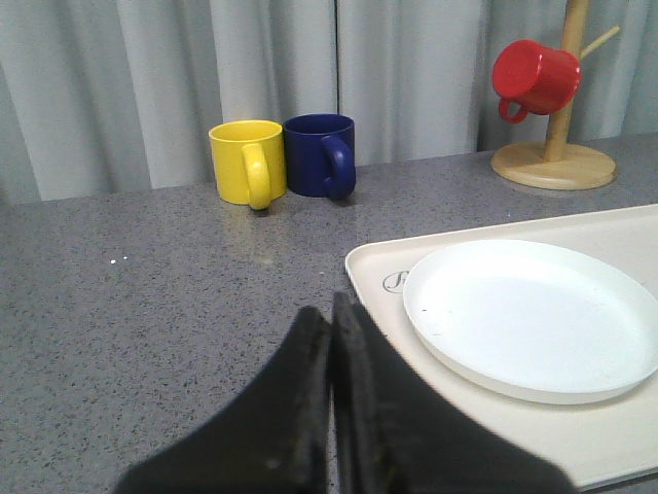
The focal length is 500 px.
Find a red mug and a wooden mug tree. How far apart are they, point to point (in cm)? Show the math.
Red mug: pixel (536, 76), depth ≈ 54.0 cm
Wooden mug tree: pixel (553, 164), depth ≈ 64.7 cm
Gap across the image ≈ 10.4 cm
Depth gap = 64.7 - 54.0 = 10.7 cm
Total distance = √(gap across the image² + depth gap²) = √(10.4² + 10.7²) = 14.9 cm
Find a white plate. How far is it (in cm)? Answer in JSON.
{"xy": [542, 323], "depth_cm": 38.6}
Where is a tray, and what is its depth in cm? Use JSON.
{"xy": [604, 443], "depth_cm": 29.1}
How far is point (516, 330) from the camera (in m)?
0.381
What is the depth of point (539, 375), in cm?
34.0
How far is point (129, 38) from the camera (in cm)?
58.6
